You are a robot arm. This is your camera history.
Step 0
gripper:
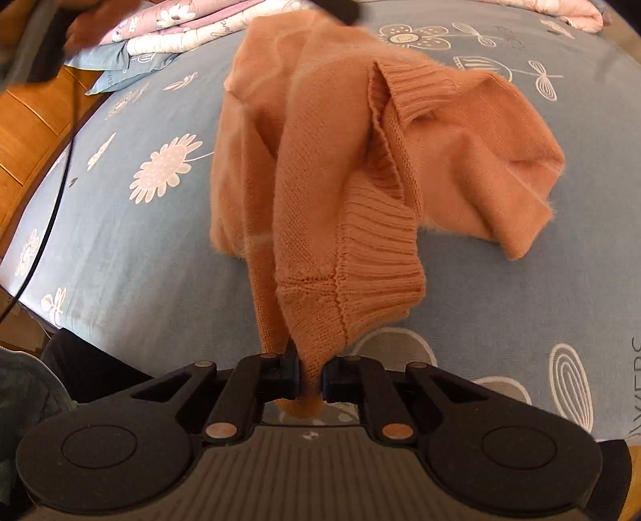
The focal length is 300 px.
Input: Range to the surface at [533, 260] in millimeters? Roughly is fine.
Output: approximately 197 mm
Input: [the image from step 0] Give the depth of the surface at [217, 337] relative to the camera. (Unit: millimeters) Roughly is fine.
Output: approximately 252 mm
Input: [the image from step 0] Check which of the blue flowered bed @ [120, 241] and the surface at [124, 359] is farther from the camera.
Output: the blue flowered bed @ [120, 241]
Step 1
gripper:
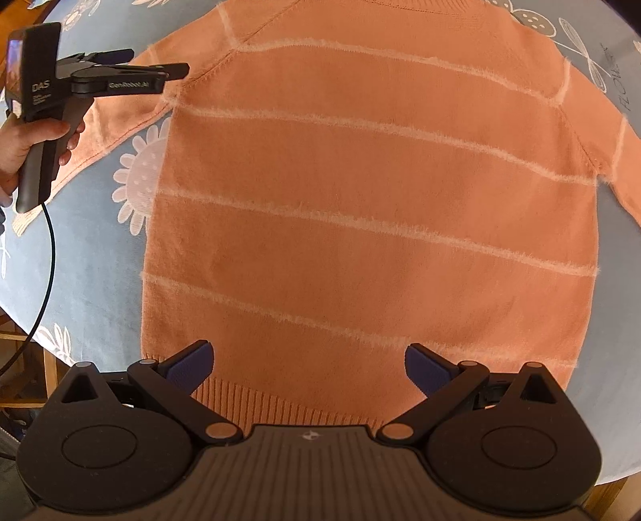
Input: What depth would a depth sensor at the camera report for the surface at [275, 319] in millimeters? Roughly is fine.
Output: approximately 253 mm
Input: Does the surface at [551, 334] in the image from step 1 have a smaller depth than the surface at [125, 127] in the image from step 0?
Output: yes
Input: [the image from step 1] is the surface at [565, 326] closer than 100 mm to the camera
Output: no
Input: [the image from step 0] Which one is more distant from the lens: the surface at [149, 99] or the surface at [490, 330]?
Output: the surface at [149, 99]
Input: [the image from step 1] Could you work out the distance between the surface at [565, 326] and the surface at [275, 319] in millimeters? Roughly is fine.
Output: approximately 280 mm
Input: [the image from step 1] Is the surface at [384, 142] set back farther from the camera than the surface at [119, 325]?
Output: no
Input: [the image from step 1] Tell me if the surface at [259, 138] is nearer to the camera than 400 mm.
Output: yes
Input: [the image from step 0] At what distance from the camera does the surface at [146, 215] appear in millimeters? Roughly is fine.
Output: approximately 366 mm
